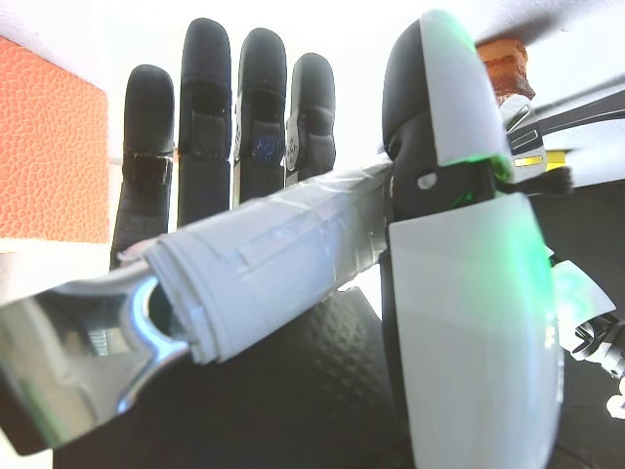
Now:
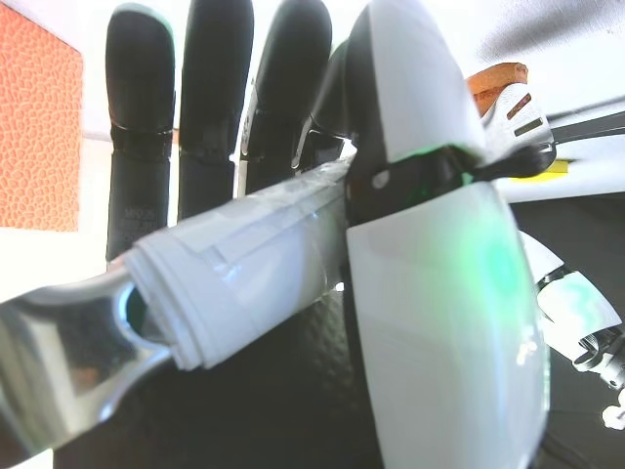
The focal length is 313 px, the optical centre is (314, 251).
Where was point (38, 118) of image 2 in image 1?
[73, 149]
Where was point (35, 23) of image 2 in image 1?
[67, 71]
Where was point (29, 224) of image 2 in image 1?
[69, 237]
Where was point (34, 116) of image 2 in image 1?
[70, 148]
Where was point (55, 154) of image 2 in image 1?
[87, 178]
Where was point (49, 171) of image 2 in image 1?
[83, 193]
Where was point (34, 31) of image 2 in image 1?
[67, 78]
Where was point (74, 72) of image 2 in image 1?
[100, 108]
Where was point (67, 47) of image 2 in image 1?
[94, 88]
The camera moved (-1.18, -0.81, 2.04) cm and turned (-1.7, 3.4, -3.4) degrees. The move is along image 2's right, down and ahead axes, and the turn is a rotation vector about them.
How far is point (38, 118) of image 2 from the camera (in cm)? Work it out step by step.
Same point in image 1: (73, 149)
Lens distortion: too large to triangulate
Depth ≈ 13.9 cm
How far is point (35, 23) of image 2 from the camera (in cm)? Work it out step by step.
Same point in image 1: (67, 71)
Lens distortion: too large to triangulate
Depth ≈ 13.3 cm
